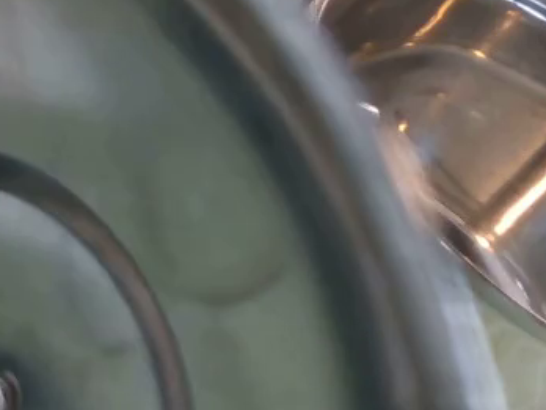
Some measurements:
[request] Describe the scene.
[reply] A blurry close-up shows a large round object with a greyish-green surface, a thick grey rim and a dark curved band. Next to it is a shiny, curved metal object with bright warm reflections, and a bit of pale greenish surface shows below.
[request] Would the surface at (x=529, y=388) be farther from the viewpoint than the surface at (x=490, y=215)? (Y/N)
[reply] N
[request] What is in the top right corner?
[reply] It is a shiny, curved metal object that looks like a basin or bowl.
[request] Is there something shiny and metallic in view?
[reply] Yes, there is a shiny metal object in view.
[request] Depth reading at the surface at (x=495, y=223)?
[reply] That's 52.6 cm.
